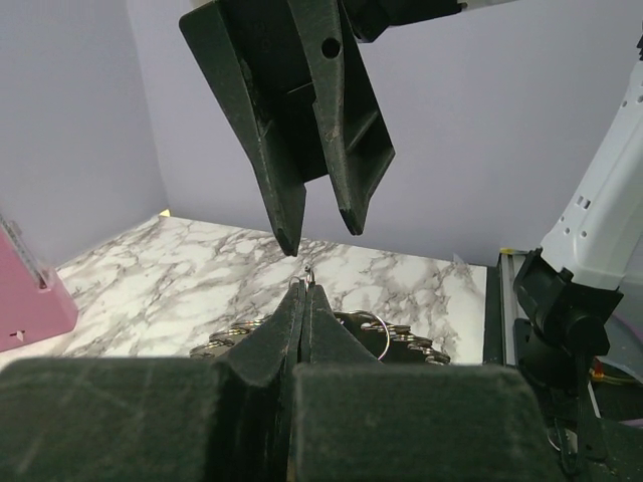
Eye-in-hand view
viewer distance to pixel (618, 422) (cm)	39.7
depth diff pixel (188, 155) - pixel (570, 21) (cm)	32.3
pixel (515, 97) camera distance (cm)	59.7
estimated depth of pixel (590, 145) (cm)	59.2
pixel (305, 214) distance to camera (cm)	80.7
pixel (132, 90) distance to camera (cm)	78.8
